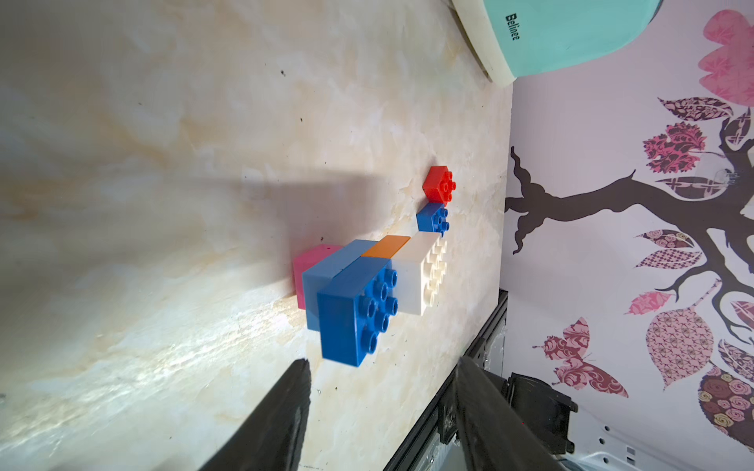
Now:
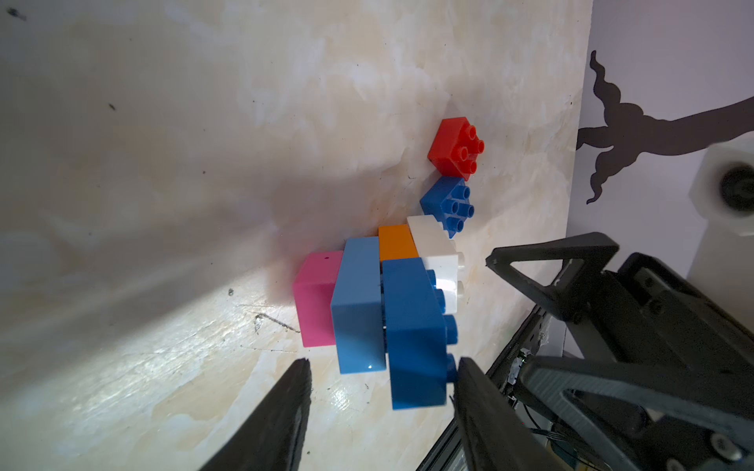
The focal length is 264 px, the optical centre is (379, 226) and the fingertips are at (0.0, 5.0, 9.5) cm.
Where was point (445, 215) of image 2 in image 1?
[433, 226]
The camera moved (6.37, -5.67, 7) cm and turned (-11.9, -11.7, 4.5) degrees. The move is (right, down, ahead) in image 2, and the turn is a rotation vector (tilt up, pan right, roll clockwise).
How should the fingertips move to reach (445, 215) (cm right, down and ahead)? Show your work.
Same point in image 1: (433, 226)
Lens distortion: small
Corrected for the turn = (433, 226) rotated by (11.9, 11.7, -4.5) degrees = (492, 161)
Shift in y = 161 - 215 = -54 px
Pixels from centre = 161 - 226 = -65 px
Depth = (focal length * move down - pixels from centre * move ahead) / shift = (264 * (-5.67) - (-65) * 7) / (-54) = (-1496.88 - (-455)) / (-54) = -1041.88 / (-54) = 19.3 cm
Right of the camera = (x - centre x) * depth / focal length = (445 - 379) * 19.3 / 264 = 4.8 cm
Down from the camera = (y - centre y) * depth / focal length = (215 - 226) * 19.3 / 264 = -0.8 cm
Offset = (right, down, depth) - fingertips = (4.8, -0.8, 19.3) - (0.0, 5.0, 9.5) = (4.8, -5.8, 9.8) cm
Would the fingertips close on that exact spot? no
